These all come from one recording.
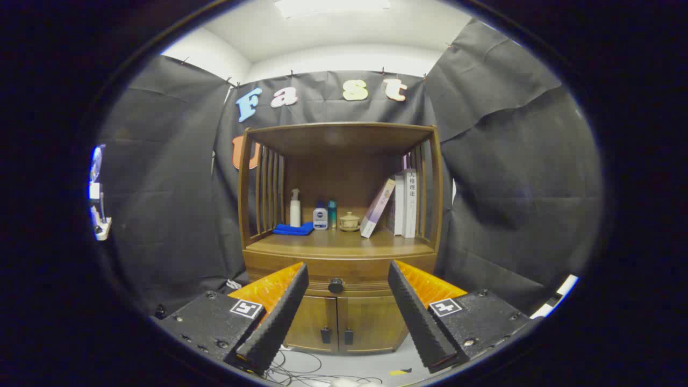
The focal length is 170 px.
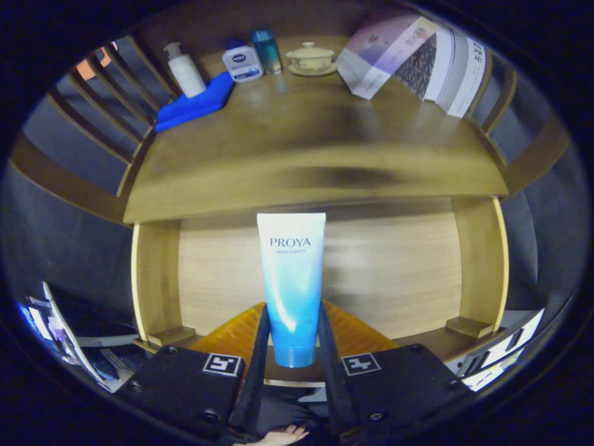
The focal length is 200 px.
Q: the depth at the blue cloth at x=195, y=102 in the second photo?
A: 23.4 cm from the camera.
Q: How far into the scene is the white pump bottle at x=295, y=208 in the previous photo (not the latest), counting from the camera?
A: I'd say 69.3 cm.
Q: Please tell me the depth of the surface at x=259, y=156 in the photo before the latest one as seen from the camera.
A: Looks like 50.0 cm.
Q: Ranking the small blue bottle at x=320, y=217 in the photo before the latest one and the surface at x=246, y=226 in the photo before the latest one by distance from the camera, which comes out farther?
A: It's the small blue bottle at x=320, y=217 in the photo before the latest one.
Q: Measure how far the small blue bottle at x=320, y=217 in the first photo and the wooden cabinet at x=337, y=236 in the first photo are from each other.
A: Around 14.1 cm, point to point.
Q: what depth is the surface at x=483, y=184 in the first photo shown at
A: Maybe 68.4 cm.
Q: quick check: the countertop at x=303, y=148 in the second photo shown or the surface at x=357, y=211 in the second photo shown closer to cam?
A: The countertop at x=303, y=148 in the second photo shown is closest.
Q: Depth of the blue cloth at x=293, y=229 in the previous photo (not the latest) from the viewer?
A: Roughly 60.3 cm.
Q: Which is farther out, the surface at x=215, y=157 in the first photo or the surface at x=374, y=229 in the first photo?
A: It's the surface at x=215, y=157 in the first photo.
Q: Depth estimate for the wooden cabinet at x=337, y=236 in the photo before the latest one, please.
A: The depth is 60.0 cm.
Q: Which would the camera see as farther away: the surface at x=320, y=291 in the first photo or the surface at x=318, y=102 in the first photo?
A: The surface at x=318, y=102 in the first photo is more distant.
